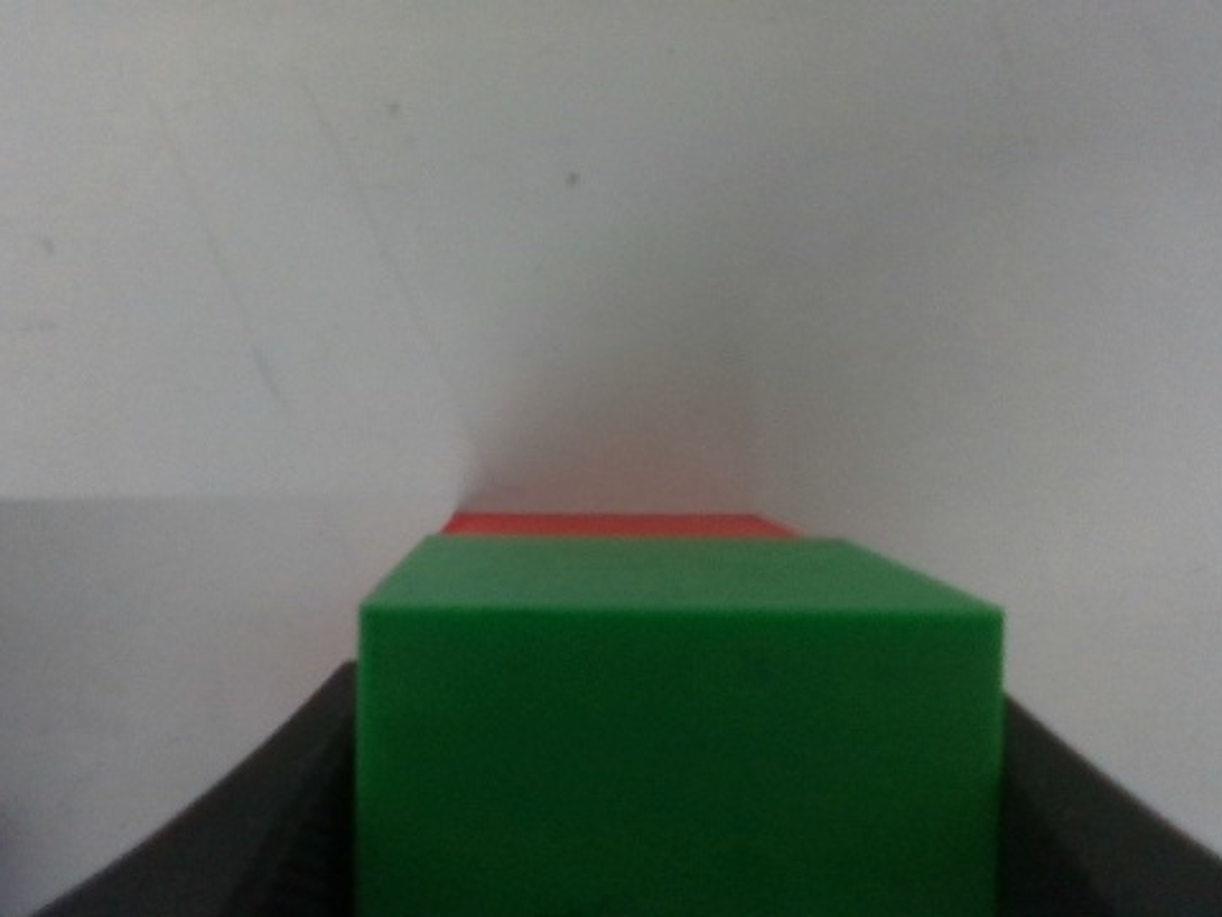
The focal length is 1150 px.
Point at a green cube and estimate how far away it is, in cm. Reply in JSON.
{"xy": [681, 717], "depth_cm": 9.3}
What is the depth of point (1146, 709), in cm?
18.9
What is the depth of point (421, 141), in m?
0.177
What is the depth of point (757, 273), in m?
0.181
